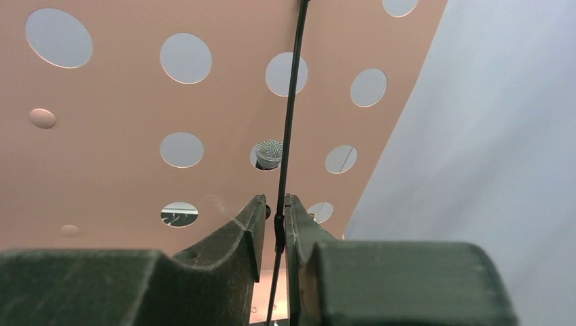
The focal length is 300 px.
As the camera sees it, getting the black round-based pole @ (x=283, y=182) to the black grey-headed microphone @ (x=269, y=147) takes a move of 1 centimeter left, 2 centimeters up and 1 centimeter forward.
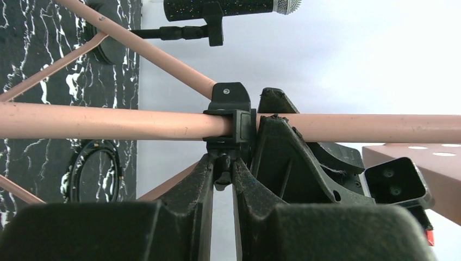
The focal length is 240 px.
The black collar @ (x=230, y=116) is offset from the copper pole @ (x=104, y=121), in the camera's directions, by 6 centimeters right, 0 centimeters up and 3 centimeters forward.
